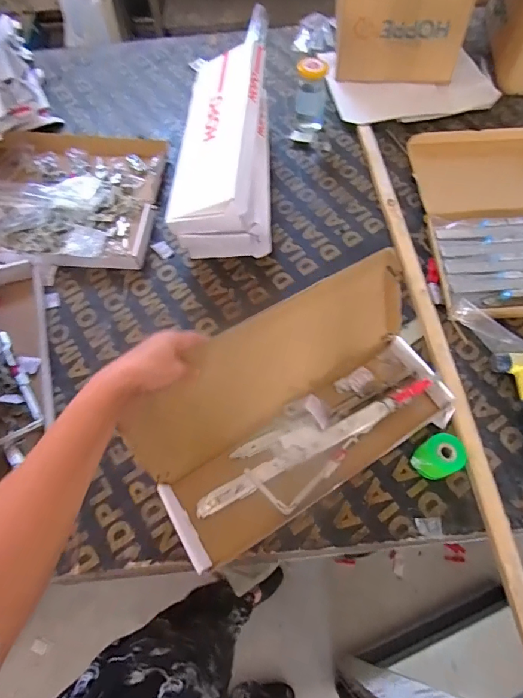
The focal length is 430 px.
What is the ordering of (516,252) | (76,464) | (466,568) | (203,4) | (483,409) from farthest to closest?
(203,4)
(466,568)
(516,252)
(483,409)
(76,464)

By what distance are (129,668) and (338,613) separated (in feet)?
3.06

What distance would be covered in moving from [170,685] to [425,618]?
3.360 feet

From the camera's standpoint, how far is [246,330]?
53.0 cm

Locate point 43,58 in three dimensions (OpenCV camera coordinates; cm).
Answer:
(-54.9, -73.4, 108.3)

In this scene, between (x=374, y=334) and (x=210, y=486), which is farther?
(x=374, y=334)

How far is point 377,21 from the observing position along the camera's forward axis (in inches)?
34.41

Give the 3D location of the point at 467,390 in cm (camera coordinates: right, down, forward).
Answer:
(31.6, 6.3, 65.8)

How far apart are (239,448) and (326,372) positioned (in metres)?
0.18

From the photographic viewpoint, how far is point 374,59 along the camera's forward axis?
0.92 m

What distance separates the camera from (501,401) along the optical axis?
658 mm

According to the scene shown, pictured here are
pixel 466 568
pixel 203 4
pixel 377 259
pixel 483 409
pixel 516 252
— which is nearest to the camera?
pixel 377 259

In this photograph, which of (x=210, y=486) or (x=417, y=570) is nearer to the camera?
(x=210, y=486)

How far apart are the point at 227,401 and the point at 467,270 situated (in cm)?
45.5

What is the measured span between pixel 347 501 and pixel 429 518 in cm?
11.0

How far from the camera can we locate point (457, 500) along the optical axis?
59.3 cm

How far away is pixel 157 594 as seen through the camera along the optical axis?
129.1 cm

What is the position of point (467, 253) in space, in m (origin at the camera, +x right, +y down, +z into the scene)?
(0.359, -0.166, 0.746)

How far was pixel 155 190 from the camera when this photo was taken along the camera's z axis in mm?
845

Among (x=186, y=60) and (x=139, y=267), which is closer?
(x=139, y=267)

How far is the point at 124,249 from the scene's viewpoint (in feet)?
2.62

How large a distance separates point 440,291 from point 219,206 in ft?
1.26

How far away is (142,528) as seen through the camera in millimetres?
590
